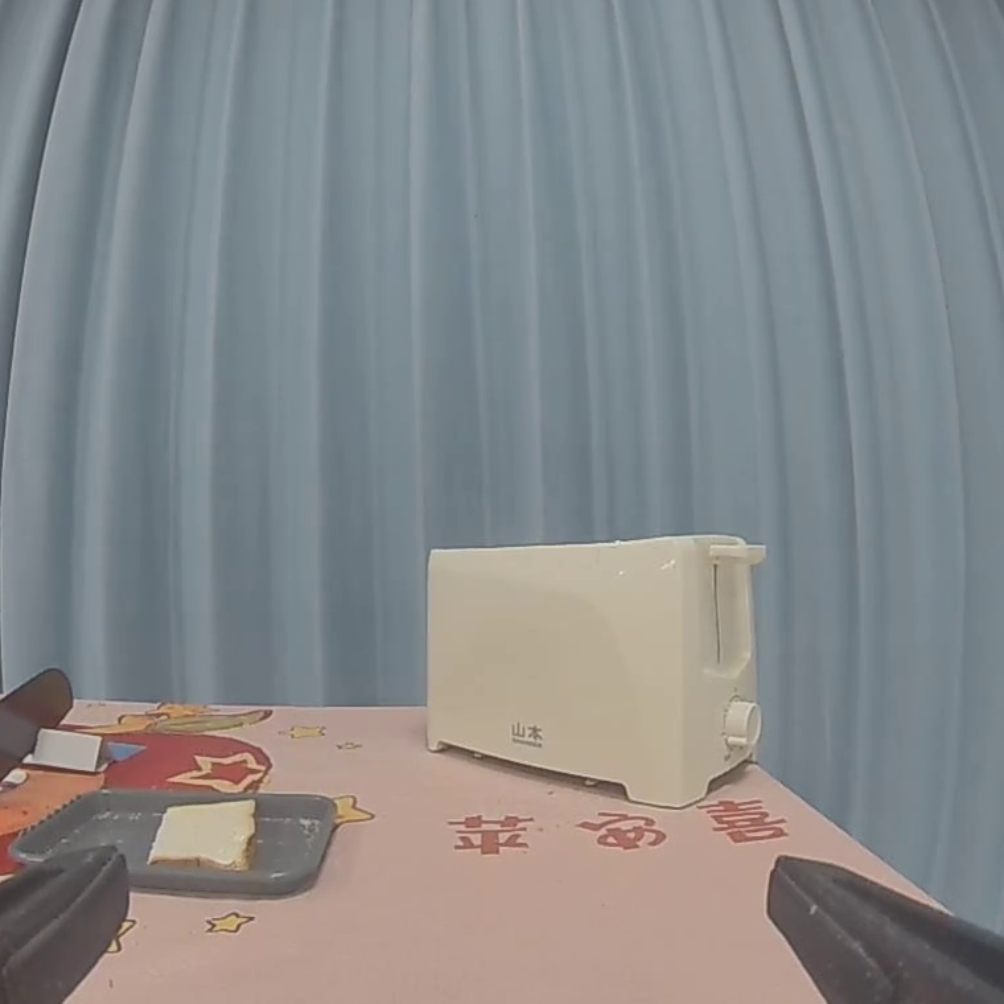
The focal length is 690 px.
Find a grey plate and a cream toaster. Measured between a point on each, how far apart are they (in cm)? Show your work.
Grey plate: pixel (123, 819), depth: about 36.1 cm
Cream toaster: pixel (580, 657), depth: about 42.6 cm
Difference across the image: about 28.5 cm
Depth difference = 42.6 - 36.1 = 6.5 cm
Straight-line distance = sqrt(difference across the image^2 + depth difference^2) = sqrt(28.5^2 + 6.5^2) = 29.2 cm
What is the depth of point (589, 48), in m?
1.236
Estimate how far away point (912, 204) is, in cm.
117.7
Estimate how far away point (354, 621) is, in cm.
119.1
